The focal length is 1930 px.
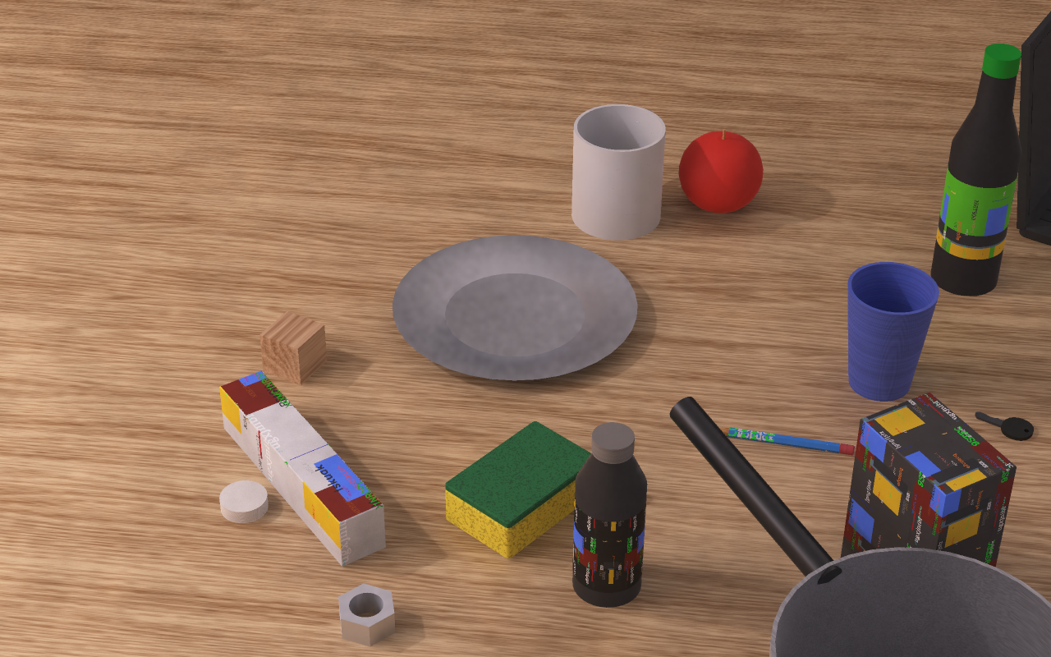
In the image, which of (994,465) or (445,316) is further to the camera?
(445,316)

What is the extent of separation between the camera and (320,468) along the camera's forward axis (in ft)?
4.834

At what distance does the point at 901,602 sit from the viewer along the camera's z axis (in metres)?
1.331

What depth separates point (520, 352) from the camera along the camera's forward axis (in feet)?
5.437

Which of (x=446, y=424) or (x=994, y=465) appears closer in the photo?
(x=994, y=465)

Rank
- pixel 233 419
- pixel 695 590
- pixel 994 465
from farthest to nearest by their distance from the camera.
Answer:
1. pixel 233 419
2. pixel 695 590
3. pixel 994 465

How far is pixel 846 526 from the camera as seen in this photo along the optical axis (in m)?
1.423

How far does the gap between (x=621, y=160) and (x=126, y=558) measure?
0.584m

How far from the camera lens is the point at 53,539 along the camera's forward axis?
147.4 centimetres

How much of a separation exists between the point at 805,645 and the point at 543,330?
1.495 ft

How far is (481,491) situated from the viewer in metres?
1.464

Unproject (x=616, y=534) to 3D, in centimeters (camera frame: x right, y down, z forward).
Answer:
(6.5, 14.6, 137.6)

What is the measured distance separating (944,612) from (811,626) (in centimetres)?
9.5

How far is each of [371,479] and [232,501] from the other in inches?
4.41

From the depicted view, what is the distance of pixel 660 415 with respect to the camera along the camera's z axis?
159.7 centimetres

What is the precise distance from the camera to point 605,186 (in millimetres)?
1768

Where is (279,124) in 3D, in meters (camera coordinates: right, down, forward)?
(-0.250, -0.207, 1.965)
